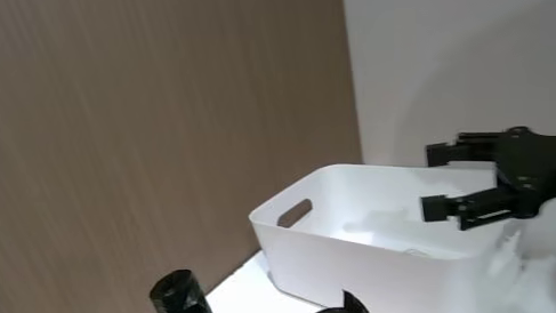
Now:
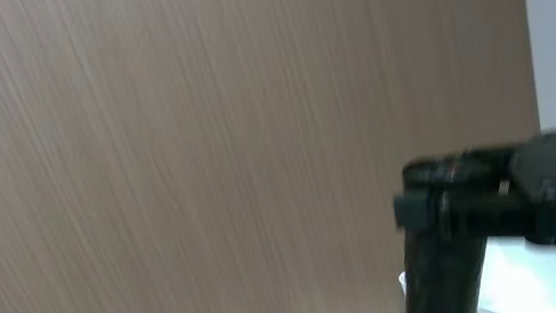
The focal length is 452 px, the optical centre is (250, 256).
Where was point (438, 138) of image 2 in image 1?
[274, 77]
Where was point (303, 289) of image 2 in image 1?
[154, 236]
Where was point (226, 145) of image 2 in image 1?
[53, 73]
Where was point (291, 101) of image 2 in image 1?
[125, 24]
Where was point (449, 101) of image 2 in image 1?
[282, 38]
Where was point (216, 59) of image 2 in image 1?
out of view
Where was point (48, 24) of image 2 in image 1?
out of view
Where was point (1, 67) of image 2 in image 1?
out of view
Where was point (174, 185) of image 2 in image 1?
out of view
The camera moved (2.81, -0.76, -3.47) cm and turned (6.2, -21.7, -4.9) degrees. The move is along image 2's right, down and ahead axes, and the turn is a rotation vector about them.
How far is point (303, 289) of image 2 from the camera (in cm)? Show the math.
In image 1: (154, 236)
Lens distortion: small
With the camera's turn undone = (154, 236) rotated by (-6.2, 21.7, 4.9) degrees = (327, 285)
Shift in x = 327 − 303 = 24 px
Pixels from centre = 327 − 250 = 77 px
Depth = (focal length × move right − pixels from centre × move ahead) ÷ shift = (452 × 2.81 − 77 × (-3.47)) ÷ 24 = (1270.12 − (-267.19)) ÷ 24 = 1537.31 ÷ 24 = 64.1 cm
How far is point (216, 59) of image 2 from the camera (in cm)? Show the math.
In image 1: out of view, so can't triangulate
Depth ≈ 53.4 cm
